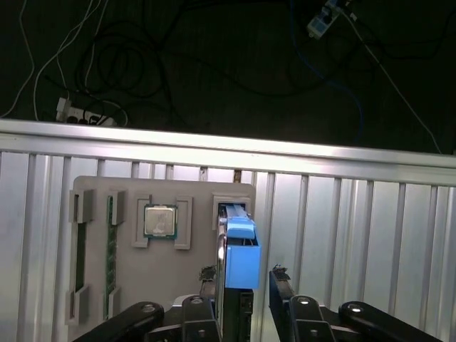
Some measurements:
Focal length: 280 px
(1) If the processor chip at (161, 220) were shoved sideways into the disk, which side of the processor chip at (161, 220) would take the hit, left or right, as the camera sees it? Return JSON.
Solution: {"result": "right"}
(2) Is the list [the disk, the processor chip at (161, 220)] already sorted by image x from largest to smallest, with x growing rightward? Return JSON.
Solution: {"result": "yes"}
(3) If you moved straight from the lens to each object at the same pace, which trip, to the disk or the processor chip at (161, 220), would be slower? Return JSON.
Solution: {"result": "the processor chip"}
